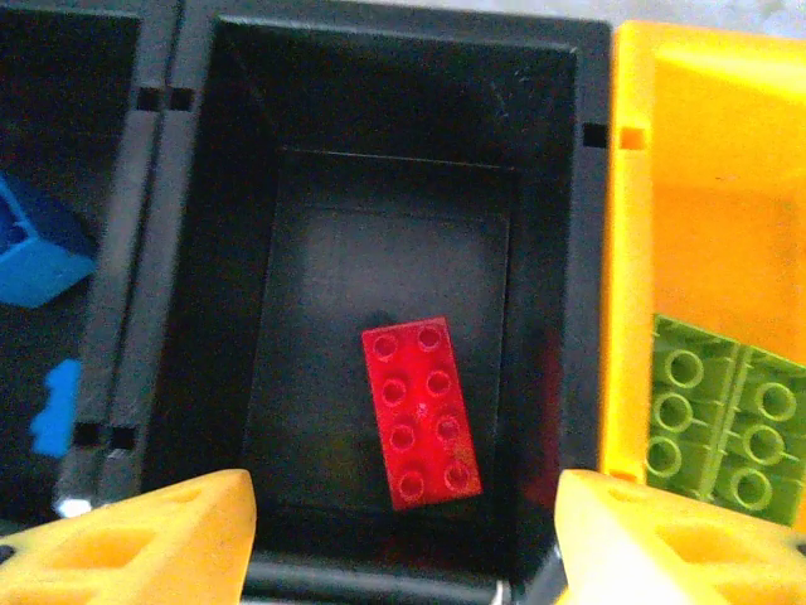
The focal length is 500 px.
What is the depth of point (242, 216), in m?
0.170
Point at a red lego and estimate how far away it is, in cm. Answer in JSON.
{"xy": [422, 410], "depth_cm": 17.5}
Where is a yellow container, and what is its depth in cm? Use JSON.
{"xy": [704, 190], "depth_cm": 20.7}
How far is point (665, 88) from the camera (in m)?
0.145
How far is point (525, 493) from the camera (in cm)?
14.6
